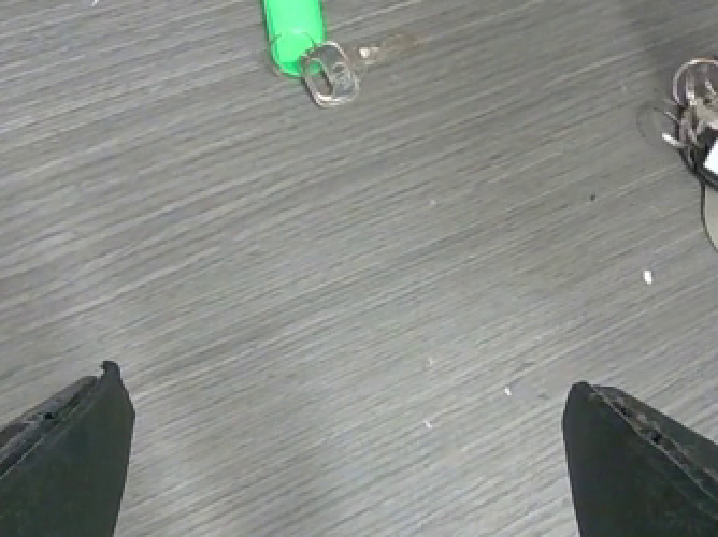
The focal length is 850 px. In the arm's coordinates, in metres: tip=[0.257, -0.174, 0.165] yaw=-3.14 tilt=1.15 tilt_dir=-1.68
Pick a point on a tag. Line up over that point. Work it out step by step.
Tag: pixel (291, 1)
Where the gripper would land: (248, 457)
Error right in the image ≈ 0.009 m
Error up in the image ≈ 0.173 m
Image right, in the arm's axes = (cos(yaw), sin(yaw)) = (cos(-3.14), sin(-3.14)) = (-1.000, -0.002)
Image up, in the arm's axes = (-sin(yaw), cos(yaw)) = (0.002, -1.000)
Move = error right * image right + error up * image up = 0.009 * (-1.000, -0.002) + 0.173 * (0.002, -1.000) = (-0.009, -0.173) m
Goal = tip + move = (0.257, -0.174) + (-0.009, -0.173) = (0.248, -0.347) m
Distance to move = sqrt((-0.009)^2 + (-0.173)^2) = 0.173 m
Already lined up (within 0.02 m)? 0.173 >= 0.02, so no
